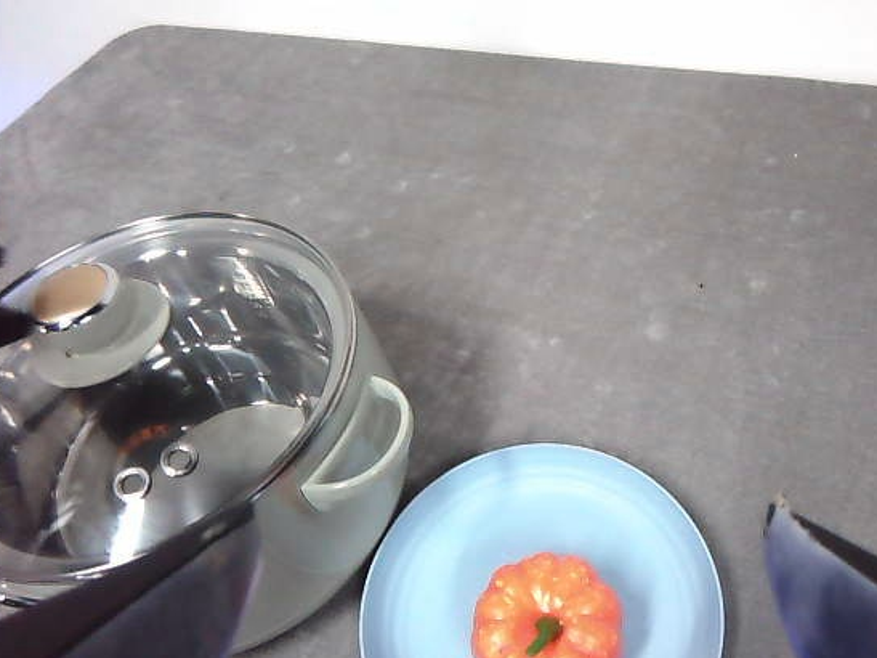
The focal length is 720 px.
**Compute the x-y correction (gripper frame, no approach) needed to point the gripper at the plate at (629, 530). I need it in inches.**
Right 2.7 in; down 6.6 in

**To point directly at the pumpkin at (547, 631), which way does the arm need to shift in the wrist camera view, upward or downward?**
Down

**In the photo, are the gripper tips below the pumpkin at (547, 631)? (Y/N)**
N

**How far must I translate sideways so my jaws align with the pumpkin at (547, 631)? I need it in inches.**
Right 0.6 in

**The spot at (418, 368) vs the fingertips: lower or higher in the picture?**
Higher

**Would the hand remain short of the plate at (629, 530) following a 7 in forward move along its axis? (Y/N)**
Y

